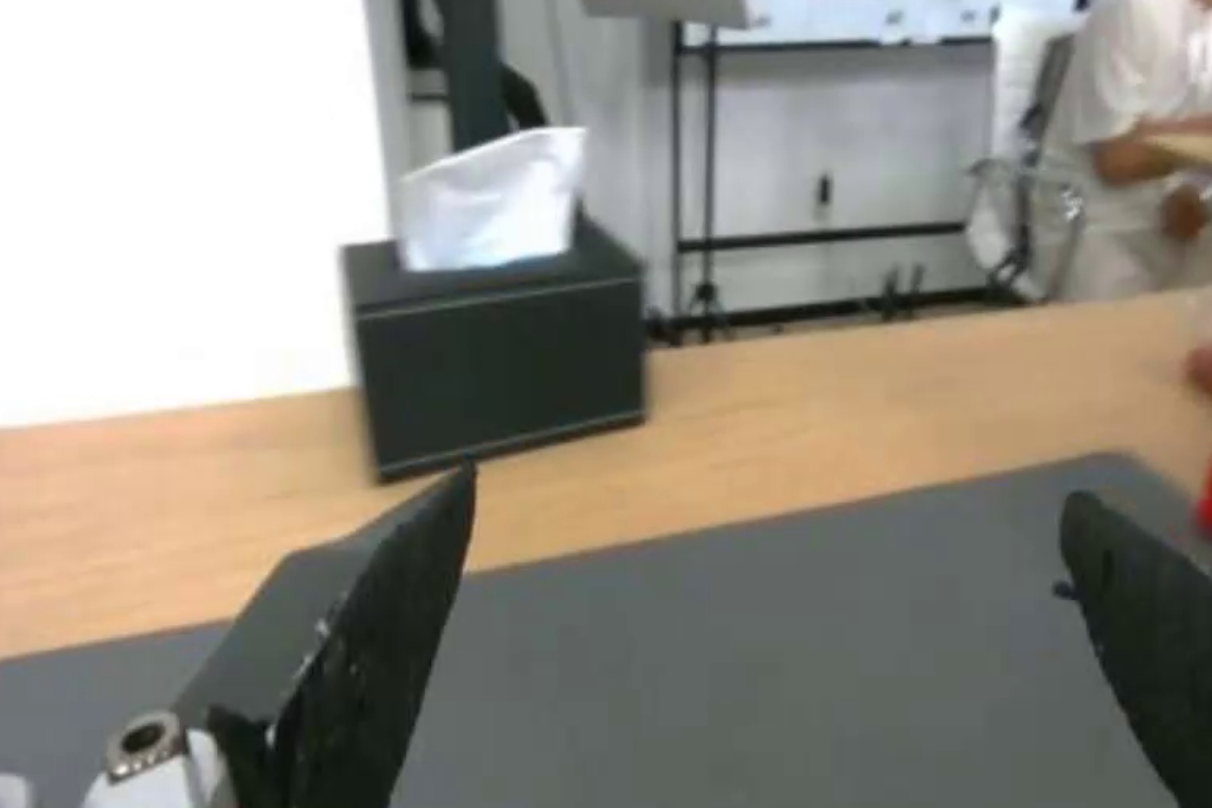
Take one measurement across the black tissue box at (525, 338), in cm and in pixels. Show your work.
Real size ≈ 17.6 cm
Edges: (360, 364), (643, 320)
Apparent size = √((643 - 360)² + (364 - 320)²) = 286 px
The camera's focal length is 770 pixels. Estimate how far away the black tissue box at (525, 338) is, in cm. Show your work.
Distance from the camera = focal length · real size / apparent size = 770 · 17.6 / 286 = 47.4 cm
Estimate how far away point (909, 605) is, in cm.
38.6
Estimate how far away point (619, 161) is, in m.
2.353
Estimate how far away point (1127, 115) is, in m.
1.936
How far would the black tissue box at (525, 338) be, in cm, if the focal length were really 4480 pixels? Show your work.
Distance from the camera = focal length · real size / apparent size = 4480 · 17.6 / 286 = 275.7 cm
